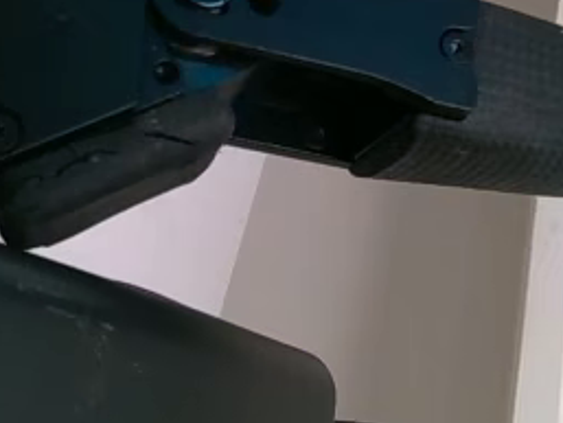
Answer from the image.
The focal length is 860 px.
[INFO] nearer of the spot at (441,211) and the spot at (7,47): the spot at (7,47)
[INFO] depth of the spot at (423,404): 633 mm
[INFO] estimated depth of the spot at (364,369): 652 mm
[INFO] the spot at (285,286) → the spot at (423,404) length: 139 mm
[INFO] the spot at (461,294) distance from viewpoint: 658 mm
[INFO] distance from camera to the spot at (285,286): 690 mm
